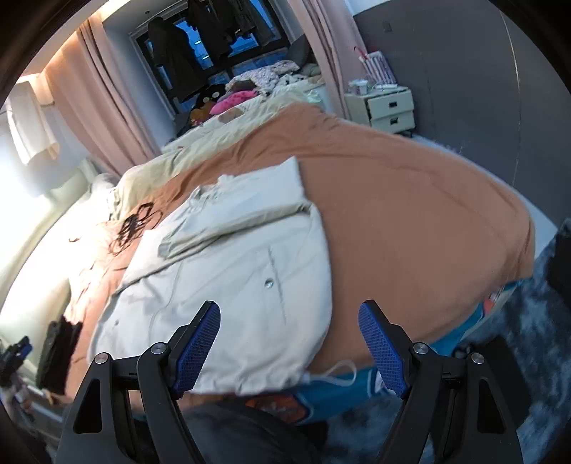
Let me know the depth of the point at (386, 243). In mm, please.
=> 328 mm.
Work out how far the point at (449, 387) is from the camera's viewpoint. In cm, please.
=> 5.3 cm.
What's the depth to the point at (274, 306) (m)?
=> 0.293 m.
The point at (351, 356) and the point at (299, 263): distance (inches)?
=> 6.6 in.
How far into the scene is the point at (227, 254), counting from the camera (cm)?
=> 44.1 cm.
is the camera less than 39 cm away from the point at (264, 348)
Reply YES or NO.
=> YES.
